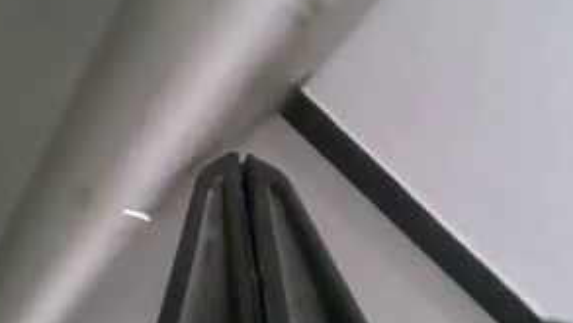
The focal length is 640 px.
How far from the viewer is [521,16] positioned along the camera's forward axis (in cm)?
106.1

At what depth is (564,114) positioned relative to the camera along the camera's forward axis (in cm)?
109.4

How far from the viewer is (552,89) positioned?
1087 millimetres

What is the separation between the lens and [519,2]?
1.056 m
